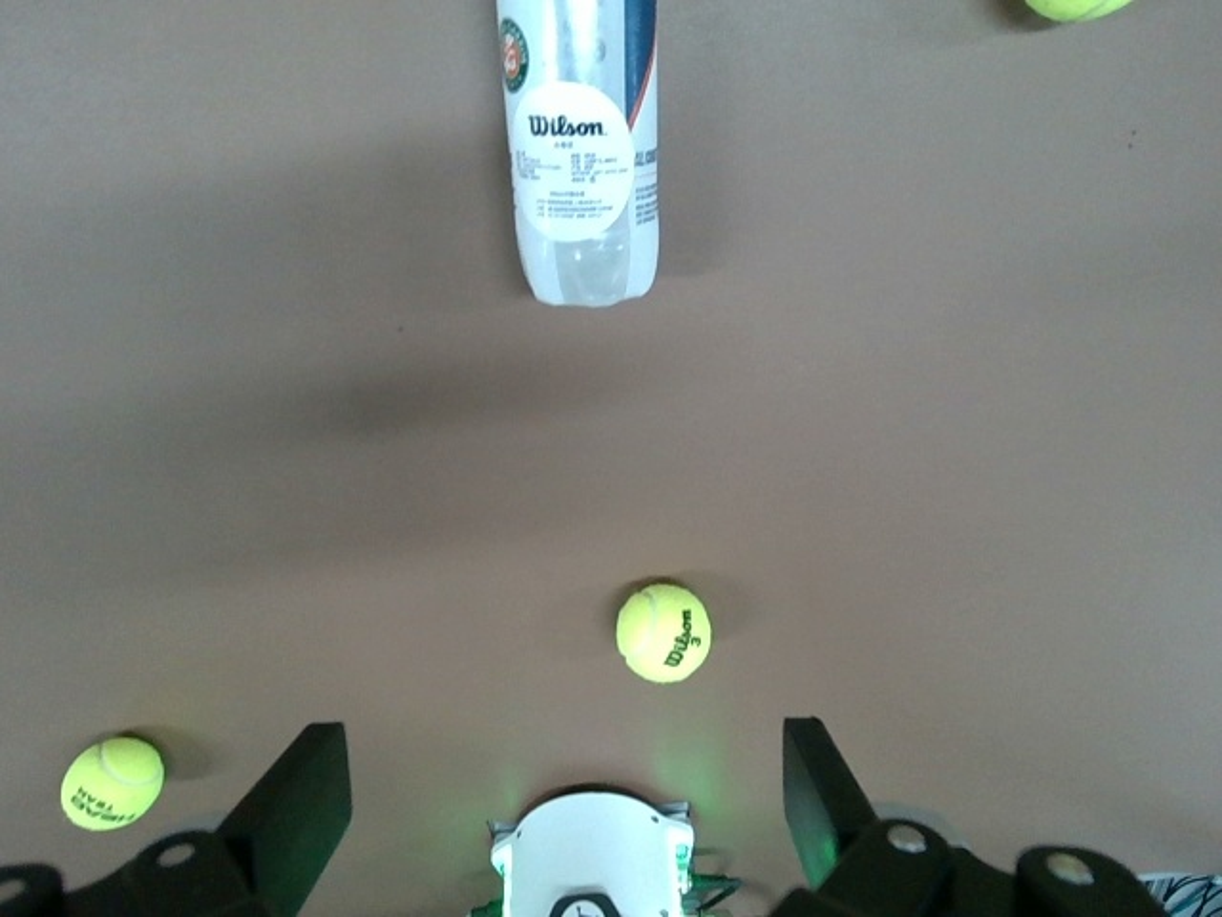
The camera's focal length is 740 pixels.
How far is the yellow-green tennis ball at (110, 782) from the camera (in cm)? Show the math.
Actual size ≈ 6.6 cm
Edge pixels: (82, 754), (141, 813)
Apparent size = √((141 − 82)² + (813 − 754)²) = 83 px
Depth = focal length × actual size / apparent size = 740 × 6.6 / 83 = 58.8 cm
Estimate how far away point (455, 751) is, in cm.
63.6
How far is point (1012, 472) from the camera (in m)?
0.52
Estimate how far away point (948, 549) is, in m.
0.55
